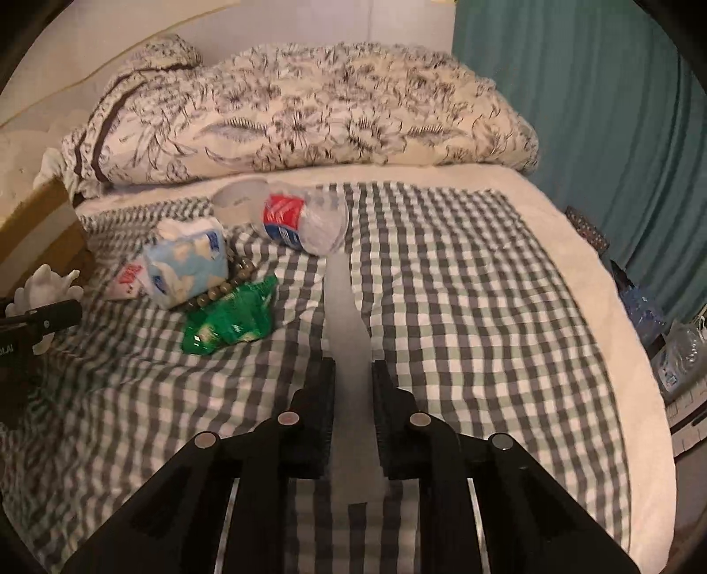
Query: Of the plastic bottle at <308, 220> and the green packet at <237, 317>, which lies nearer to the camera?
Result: The closer one is the green packet.
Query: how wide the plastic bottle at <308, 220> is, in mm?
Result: Somewhere near 58 millimeters.
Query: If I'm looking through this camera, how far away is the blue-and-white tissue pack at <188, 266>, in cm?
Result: Somewhere near 19.5 centimeters.
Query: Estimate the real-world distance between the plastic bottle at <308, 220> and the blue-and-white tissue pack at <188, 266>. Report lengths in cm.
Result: It's about 11.0 centimeters.
